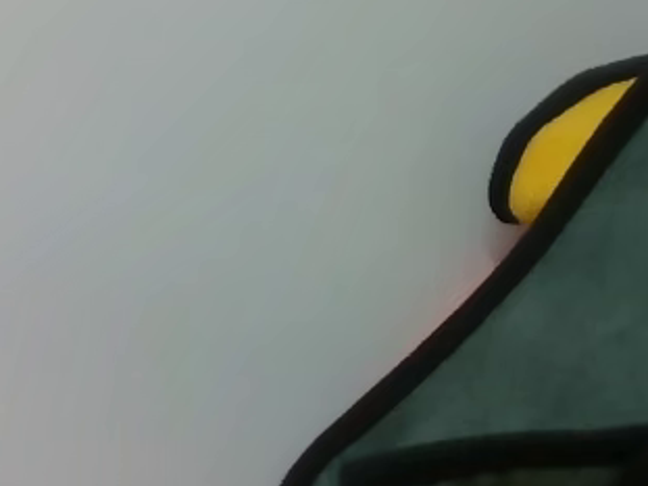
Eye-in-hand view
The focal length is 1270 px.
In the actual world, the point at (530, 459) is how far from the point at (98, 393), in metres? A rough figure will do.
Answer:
0.10 m
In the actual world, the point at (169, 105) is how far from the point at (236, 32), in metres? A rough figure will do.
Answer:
0.03 m
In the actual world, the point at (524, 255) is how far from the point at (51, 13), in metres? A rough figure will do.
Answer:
0.13 m
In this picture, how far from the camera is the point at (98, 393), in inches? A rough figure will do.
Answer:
12 in
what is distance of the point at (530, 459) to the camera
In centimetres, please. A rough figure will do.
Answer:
29 cm
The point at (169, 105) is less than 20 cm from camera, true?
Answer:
no
